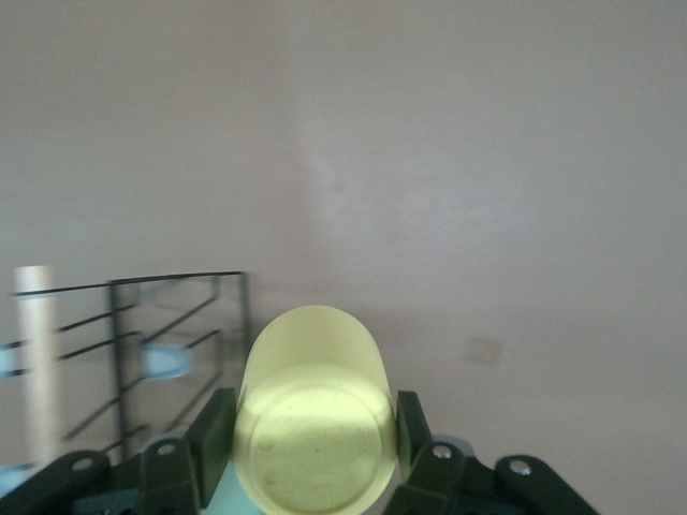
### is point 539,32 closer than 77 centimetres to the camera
Yes

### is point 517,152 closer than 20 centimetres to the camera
No

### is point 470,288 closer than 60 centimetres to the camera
Yes

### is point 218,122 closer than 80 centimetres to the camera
Yes

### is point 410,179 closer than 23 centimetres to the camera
No

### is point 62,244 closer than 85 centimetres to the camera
Yes

